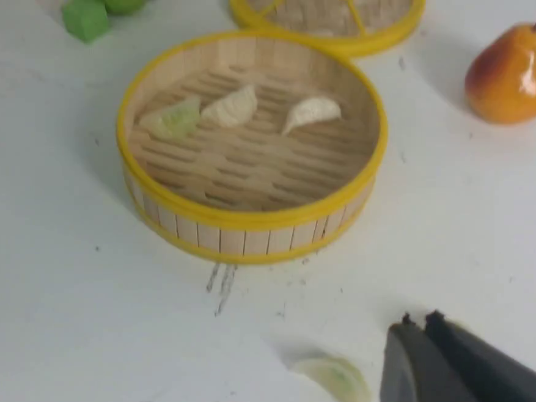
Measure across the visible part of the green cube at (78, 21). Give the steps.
Actual size: about 4.8 cm
Endpoints: (63, 21), (107, 21)
Size in pixels = 107 - 63 = 44 px
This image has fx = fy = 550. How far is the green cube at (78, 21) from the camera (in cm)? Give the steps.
Distance = focal length * actual size / size in pixels = 550 * 4.8 / 44 = 60.0 cm
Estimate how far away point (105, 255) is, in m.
0.455
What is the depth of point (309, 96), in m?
0.512
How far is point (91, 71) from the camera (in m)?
0.584
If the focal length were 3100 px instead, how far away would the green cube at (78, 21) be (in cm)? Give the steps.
Distance = focal length * actual size / size in pixels = 3100 * 4.8 / 44 = 338.2 cm
